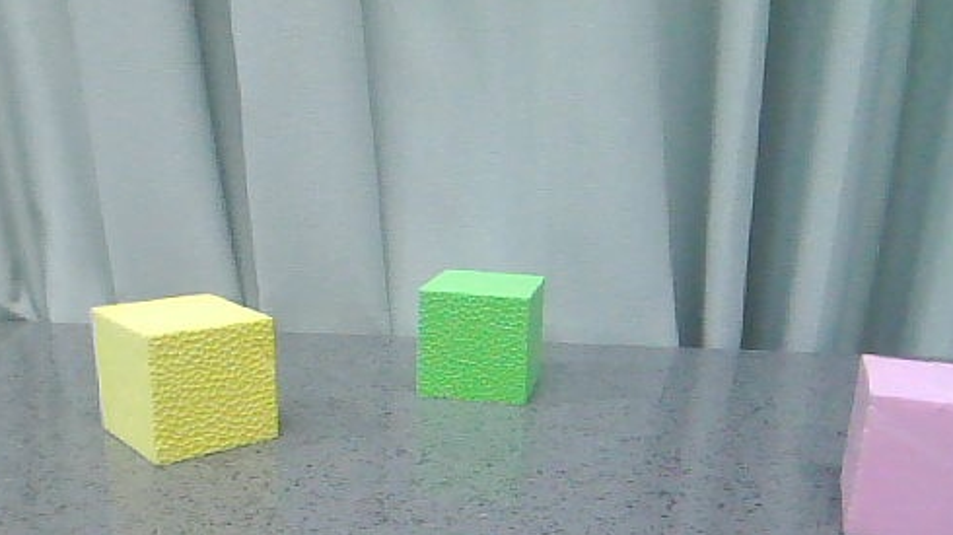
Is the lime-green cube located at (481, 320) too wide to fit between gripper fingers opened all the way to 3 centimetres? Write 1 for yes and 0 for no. 1
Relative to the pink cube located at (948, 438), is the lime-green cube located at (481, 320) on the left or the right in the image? left
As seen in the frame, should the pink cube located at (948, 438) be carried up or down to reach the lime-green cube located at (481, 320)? up
